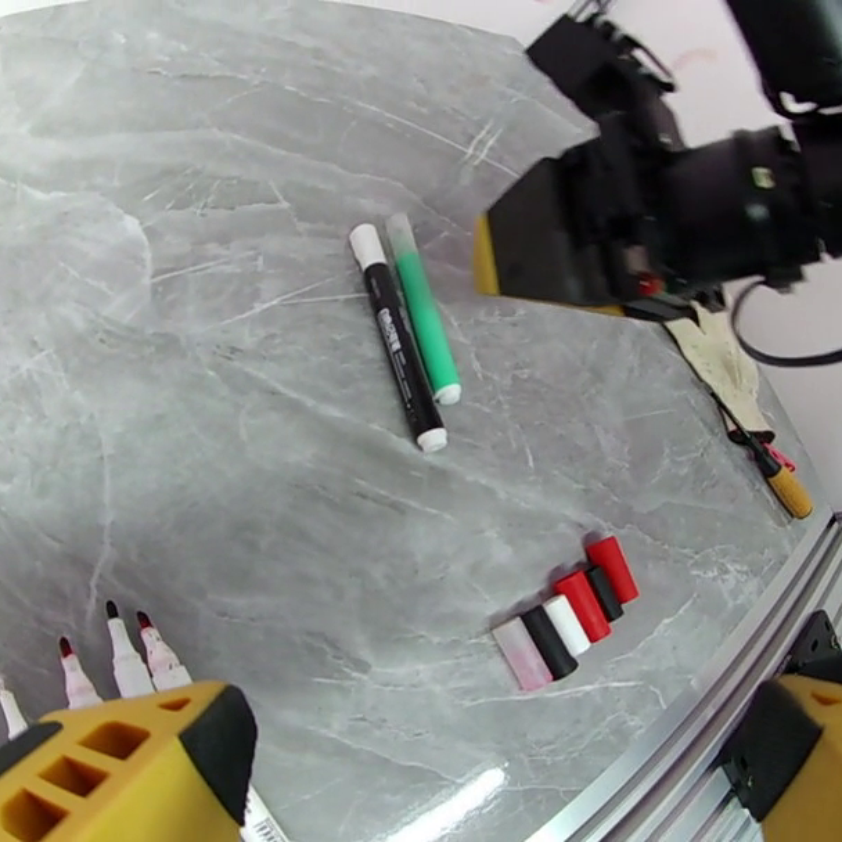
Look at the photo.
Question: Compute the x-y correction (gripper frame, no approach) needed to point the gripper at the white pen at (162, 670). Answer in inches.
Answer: Shift 5.1 in left and 2.9 in down.

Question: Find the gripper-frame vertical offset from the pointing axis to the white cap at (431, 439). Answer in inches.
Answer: Go 2.0 in down.

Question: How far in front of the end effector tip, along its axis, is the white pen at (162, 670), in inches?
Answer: Close to 2.3 in.

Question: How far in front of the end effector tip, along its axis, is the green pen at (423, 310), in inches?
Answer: Close to 10.4 in.

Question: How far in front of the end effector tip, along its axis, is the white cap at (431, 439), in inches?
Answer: Close to 7.9 in.

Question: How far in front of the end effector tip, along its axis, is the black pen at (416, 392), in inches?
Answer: Close to 8.5 in.

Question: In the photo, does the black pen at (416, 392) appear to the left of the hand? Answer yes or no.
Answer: yes

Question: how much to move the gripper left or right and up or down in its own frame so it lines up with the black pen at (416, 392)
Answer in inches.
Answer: It's 1.8 in left and 1.2 in down.

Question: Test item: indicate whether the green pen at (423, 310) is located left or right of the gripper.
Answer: The answer is left.

